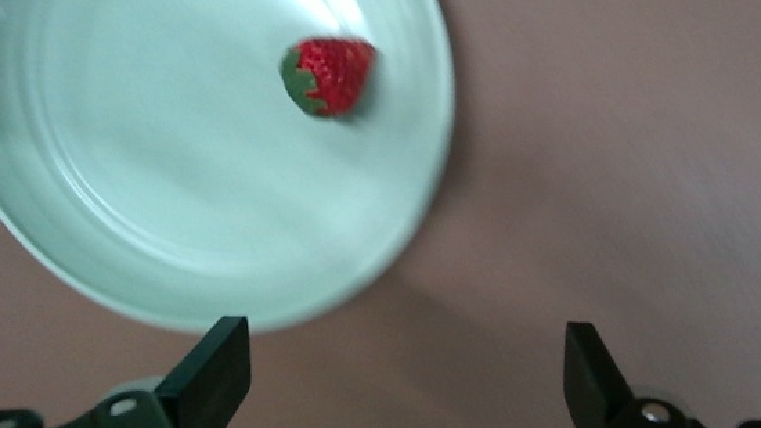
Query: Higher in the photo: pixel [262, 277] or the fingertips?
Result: Pixel [262, 277].
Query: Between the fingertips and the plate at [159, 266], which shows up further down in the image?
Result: The fingertips.
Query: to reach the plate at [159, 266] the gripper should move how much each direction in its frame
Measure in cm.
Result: Left: 11.1 centimeters; up: 0.6 centimeters; forward: 6.6 centimeters.
